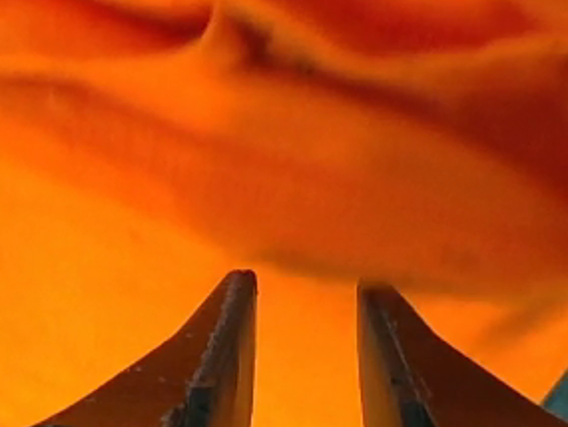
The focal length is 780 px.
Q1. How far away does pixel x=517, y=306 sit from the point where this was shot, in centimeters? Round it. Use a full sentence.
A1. Seen from the camera, pixel x=517, y=306 lies at a depth of 15 centimeters.

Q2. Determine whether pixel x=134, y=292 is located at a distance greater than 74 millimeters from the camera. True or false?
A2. true

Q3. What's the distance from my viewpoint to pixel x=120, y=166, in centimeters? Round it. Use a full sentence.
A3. Pixel x=120, y=166 appears at a camera distance of 16 centimeters.

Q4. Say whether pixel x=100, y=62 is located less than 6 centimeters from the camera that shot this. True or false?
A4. false

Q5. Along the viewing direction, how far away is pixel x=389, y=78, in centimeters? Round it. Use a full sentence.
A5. Relative to the camera, pixel x=389, y=78 sits at a depth of 13 centimeters.

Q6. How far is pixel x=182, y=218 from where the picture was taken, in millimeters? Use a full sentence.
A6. The depth of pixel x=182, y=218 is 158 millimeters.

